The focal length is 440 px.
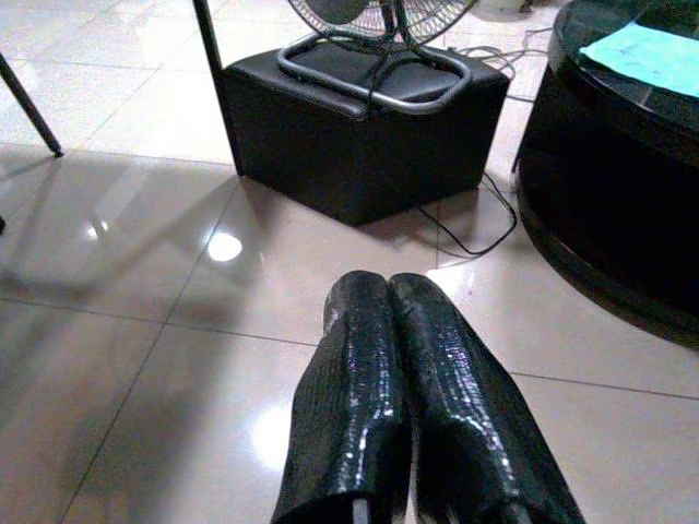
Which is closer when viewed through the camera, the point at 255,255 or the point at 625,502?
the point at 625,502

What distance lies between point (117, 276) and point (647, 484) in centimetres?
105.4

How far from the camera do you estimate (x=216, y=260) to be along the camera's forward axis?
0.986m

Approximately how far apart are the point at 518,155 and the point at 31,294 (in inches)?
45.52

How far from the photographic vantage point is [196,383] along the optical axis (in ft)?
2.657

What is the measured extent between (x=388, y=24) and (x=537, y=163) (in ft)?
1.539

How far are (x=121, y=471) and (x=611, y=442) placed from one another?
806 mm

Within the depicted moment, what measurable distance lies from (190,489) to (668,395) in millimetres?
830

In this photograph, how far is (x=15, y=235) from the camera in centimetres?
104.5

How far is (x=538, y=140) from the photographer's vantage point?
3.348 feet

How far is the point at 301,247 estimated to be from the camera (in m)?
1.006

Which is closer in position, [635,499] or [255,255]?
[635,499]

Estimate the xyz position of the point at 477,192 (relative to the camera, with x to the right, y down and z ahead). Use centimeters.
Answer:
(32.7, -16.5, 111.8)

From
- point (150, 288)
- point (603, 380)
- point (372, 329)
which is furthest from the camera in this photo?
point (150, 288)

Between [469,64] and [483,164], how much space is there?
24.2 centimetres

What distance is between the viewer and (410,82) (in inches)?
34.86

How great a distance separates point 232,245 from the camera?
1.016 meters

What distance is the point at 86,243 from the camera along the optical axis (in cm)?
102.5

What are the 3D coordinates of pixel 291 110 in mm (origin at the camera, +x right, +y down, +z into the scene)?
(-120, -305, 916)

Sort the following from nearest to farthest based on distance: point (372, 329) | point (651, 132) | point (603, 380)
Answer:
point (372, 329) < point (651, 132) < point (603, 380)

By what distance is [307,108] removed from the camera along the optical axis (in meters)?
0.885

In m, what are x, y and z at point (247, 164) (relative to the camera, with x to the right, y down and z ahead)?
(-0.261, -0.240, 1.137)

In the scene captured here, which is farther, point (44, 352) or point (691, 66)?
point (44, 352)
